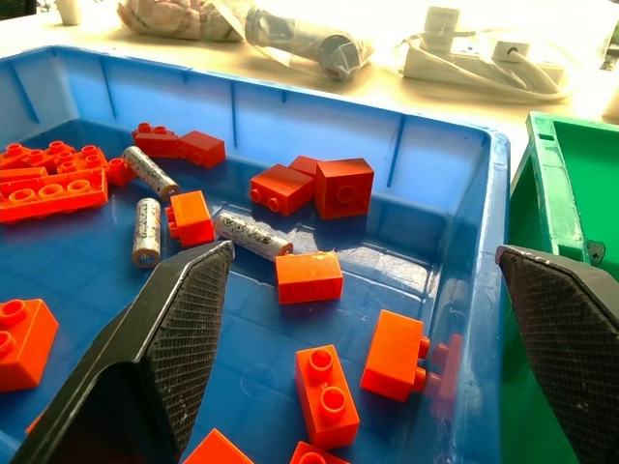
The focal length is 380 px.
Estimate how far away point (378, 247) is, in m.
0.24
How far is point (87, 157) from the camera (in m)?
0.28
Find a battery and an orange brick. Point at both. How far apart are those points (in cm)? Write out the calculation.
Battery: at (254, 239), depth ≈ 22.2 cm
Orange brick: at (392, 374), depth ≈ 15.6 cm
Offset in the image plane ≈ 8.4 cm
Depth offset = 22.2 - 15.6 = 6.6 cm
Straight-line distance = √(offset in the image plane² + depth offset²) = √(8.4² + 6.6²) = 10.7 cm
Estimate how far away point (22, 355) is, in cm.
15.3
